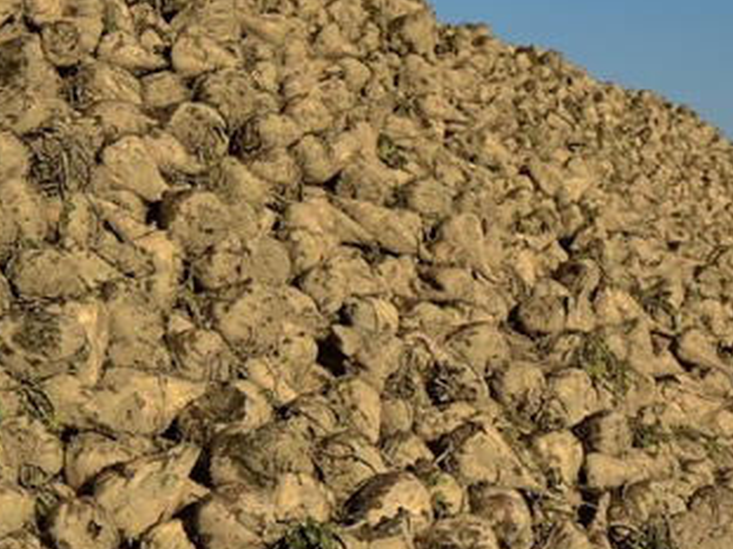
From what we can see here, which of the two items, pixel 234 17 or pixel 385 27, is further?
pixel 385 27

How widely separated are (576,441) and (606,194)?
3578 millimetres

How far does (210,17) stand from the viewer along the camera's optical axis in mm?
6358

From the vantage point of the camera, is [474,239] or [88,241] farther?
[474,239]

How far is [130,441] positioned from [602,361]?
2339 mm

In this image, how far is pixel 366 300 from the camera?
5.06m

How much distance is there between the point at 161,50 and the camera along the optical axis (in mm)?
5830

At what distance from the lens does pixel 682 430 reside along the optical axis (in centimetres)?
579

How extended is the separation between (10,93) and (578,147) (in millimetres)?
5292

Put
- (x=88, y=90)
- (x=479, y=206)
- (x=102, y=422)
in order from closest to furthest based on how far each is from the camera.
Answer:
1. (x=102, y=422)
2. (x=88, y=90)
3. (x=479, y=206)

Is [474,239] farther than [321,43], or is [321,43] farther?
[321,43]

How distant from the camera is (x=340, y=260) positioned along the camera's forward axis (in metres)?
5.15

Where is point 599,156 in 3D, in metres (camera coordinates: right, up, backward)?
(1.68, 0.84, -9.73)

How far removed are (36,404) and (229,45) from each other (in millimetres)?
2551

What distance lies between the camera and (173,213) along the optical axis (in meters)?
4.93

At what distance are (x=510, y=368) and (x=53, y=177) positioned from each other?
187 centimetres

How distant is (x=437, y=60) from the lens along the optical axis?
28.9 feet

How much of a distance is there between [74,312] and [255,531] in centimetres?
94

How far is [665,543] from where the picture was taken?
4817mm

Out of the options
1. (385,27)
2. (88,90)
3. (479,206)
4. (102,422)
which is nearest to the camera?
(102,422)

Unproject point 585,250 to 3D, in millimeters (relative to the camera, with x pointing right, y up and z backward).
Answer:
(1081, 115, -6650)

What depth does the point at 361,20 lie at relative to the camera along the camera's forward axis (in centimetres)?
828

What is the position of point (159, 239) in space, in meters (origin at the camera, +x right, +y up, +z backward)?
(-0.74, 0.12, -4.84)
